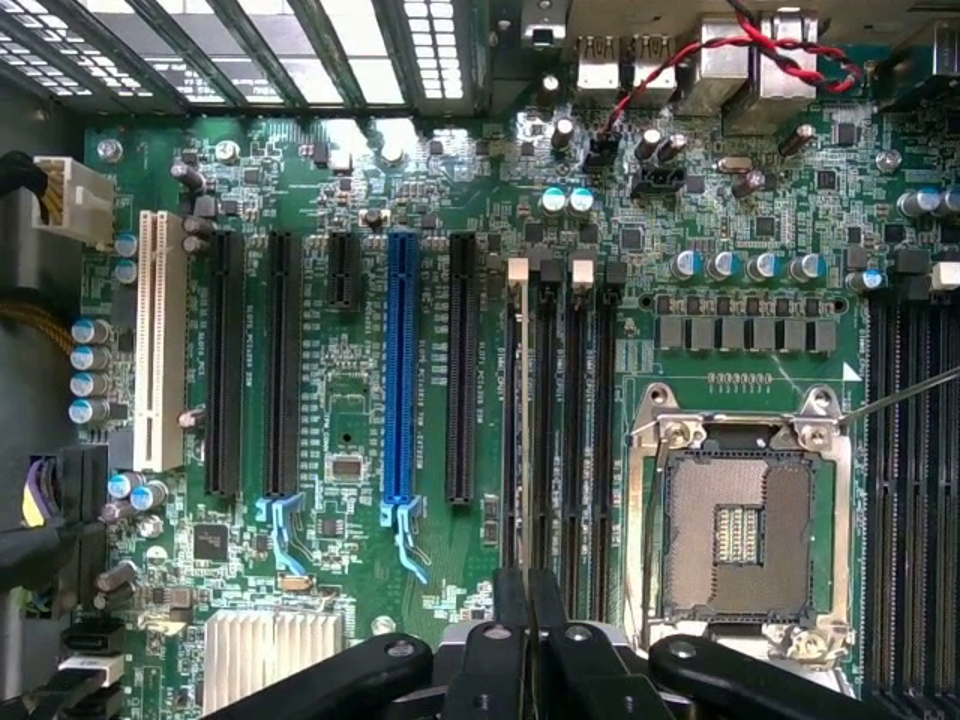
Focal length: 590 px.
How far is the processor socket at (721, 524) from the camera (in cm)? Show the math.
True size ≈ 7.8 cm
Edge pixels: (626, 524), (851, 526)
Size in pixels = sqrt((851 - 626)^2 + (526 - 524)^2) = 225 px
Distance = focal length * true size / size in pixels = 590 * 7.8 / 225 = 20.5 cm
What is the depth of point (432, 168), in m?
0.206
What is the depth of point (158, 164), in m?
0.207
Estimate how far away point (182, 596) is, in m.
0.205
